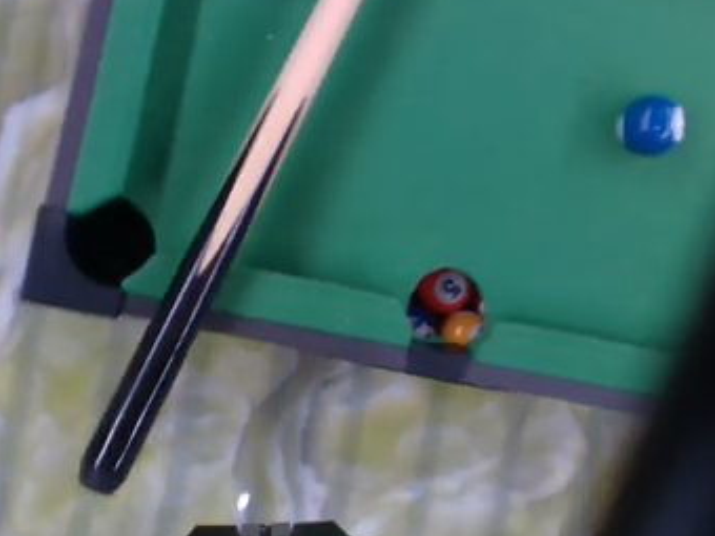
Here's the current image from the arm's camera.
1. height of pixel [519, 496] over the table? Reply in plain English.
Pixel [519, 496] is 0.0cm above the table.
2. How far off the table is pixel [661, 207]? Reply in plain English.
Measured up from the table, pixel [661, 207] is at 5.5cm.
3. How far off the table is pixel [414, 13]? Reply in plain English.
Measured up from the table, pixel [414, 13] is at 5.5cm.
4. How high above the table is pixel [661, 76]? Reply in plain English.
Pixel [661, 76] is 5.5cm above the table.
